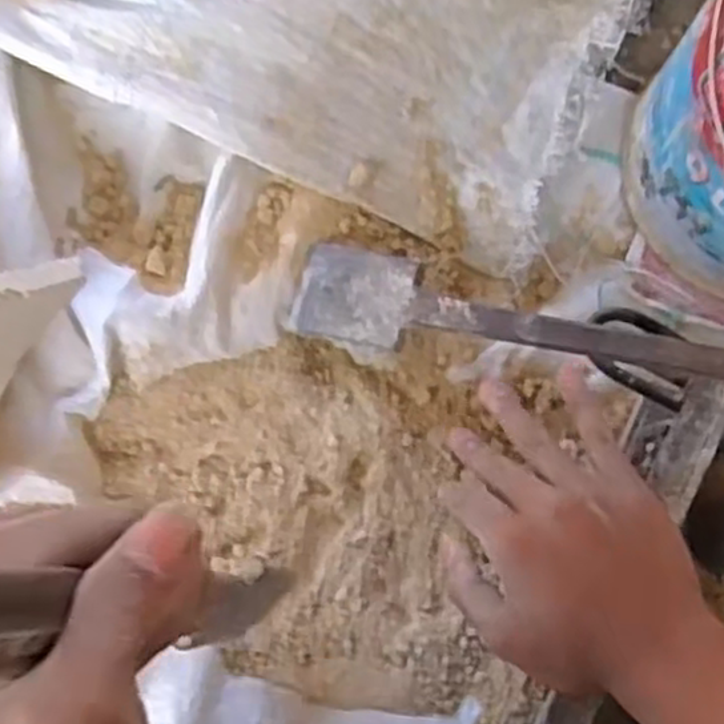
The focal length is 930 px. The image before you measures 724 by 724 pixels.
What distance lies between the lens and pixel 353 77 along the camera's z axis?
61.1 cm

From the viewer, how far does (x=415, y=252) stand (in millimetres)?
607

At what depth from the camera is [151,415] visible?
1.914 feet

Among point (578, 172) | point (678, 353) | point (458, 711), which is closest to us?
point (678, 353)

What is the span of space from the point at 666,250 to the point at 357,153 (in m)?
0.203

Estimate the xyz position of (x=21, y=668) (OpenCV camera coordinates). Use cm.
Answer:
(-8.4, 7.7, 23.7)

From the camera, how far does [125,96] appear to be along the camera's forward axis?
1.948 feet

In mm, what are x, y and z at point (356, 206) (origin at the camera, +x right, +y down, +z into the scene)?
(-1, -93, 604)

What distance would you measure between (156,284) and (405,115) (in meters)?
0.186

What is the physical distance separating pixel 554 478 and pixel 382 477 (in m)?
0.153

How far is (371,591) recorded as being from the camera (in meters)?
0.561

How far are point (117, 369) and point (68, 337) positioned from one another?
31 millimetres

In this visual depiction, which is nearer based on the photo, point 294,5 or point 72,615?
point 72,615

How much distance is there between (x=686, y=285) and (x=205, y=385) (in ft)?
1.011

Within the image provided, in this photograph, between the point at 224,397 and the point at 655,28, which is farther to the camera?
the point at 655,28

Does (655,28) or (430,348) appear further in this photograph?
(655,28)

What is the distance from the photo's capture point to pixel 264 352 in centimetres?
59.5

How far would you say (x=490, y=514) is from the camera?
44.5 cm

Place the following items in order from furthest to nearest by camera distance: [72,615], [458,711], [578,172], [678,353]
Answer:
1. [578,172]
2. [458,711]
3. [678,353]
4. [72,615]

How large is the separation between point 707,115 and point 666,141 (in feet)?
0.171

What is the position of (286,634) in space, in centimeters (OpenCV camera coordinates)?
(-4.5, 16.3, 55.0)

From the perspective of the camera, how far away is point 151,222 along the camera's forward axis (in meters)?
0.604

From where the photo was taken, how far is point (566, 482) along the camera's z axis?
444mm
